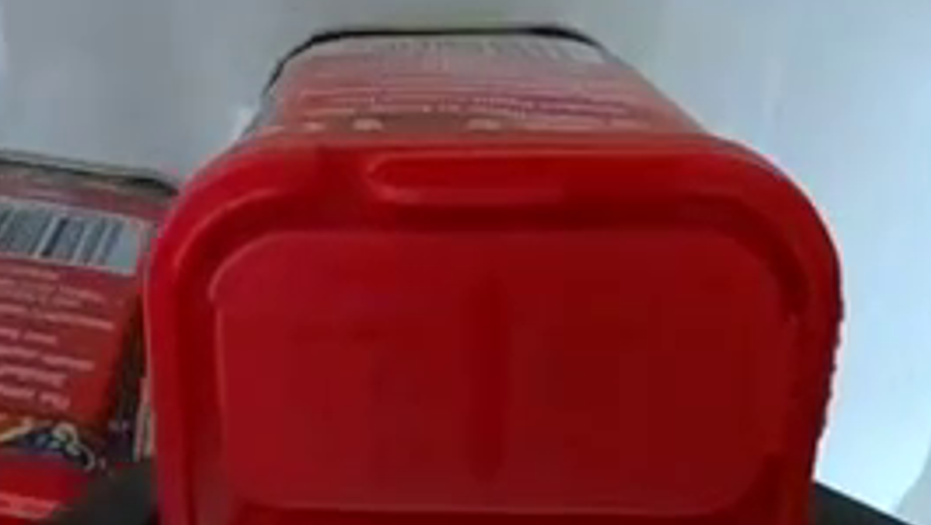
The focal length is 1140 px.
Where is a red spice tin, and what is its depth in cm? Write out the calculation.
Location: (488, 467)
Edge pixels: (154, 459), (811, 479)
Apparent span = sqrt((811 - 154)^2 + (479 - 459)^2) = 657 px
True span ≈ 4.5 cm
Depth = focal length * true span / apparent span = 1140 * 4.5 / 657 = 7.8 cm
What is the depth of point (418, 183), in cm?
7.1
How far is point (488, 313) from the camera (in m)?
0.073
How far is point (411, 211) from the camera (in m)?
0.071
